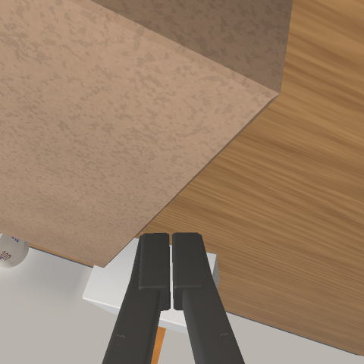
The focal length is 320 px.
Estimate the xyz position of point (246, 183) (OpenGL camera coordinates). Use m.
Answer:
(0.023, 0.000, -0.119)

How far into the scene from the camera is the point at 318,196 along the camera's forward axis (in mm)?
115

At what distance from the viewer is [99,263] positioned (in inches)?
7.08

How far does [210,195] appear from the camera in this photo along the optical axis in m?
0.134

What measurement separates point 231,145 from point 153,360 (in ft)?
4.666

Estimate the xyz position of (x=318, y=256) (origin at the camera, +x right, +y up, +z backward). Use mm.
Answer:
(68, -37, -163)

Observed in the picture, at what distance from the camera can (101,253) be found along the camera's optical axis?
15.6 centimetres

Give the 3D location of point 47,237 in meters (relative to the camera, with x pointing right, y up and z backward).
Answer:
(-0.066, -0.028, -0.156)

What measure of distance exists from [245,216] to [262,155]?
0.157ft

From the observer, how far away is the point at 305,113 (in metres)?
0.083

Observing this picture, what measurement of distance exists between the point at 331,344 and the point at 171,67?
444 millimetres

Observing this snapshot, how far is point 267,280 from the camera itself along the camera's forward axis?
222mm

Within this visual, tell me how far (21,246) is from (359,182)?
0.258 meters

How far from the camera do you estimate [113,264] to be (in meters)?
0.203

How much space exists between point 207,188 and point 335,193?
0.150 ft

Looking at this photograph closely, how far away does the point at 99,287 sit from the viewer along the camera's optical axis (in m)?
0.197

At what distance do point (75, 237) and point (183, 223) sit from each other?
5.6 centimetres

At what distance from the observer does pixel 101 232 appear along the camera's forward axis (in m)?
0.124
